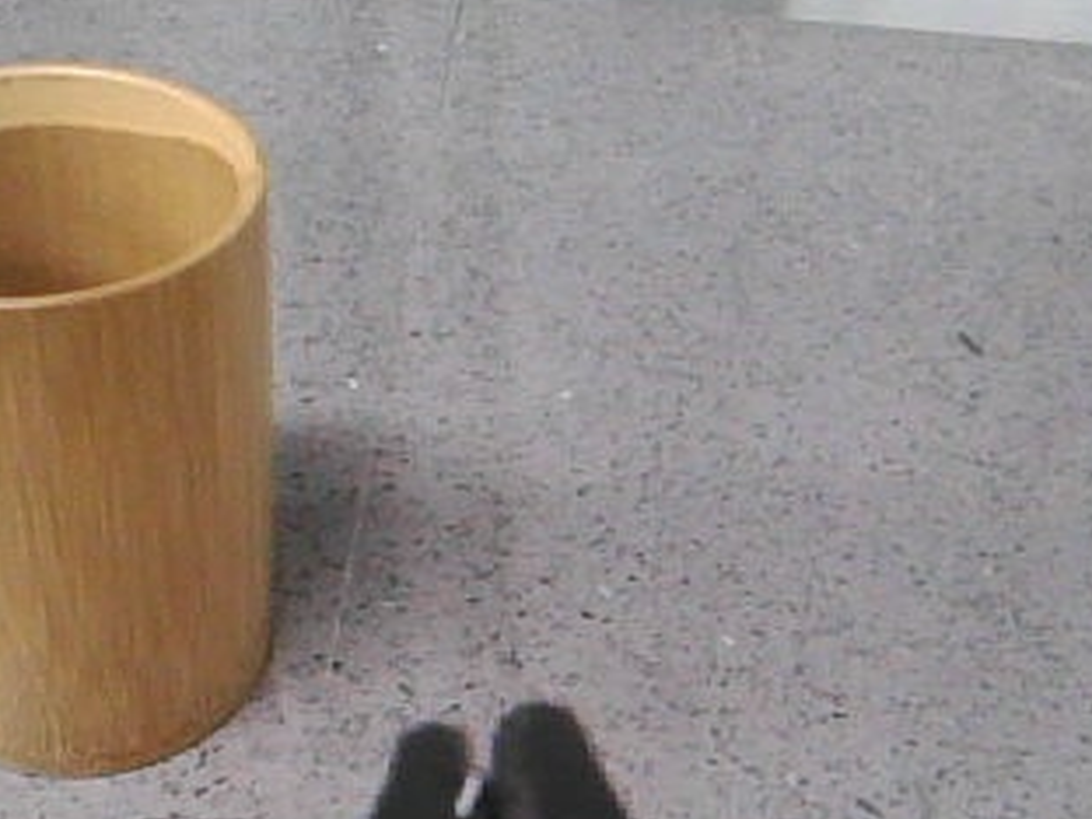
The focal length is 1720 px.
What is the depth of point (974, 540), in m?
0.440
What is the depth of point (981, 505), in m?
0.450
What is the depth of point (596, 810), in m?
0.098
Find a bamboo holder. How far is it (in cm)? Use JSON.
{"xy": [40, 239], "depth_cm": 35.9}
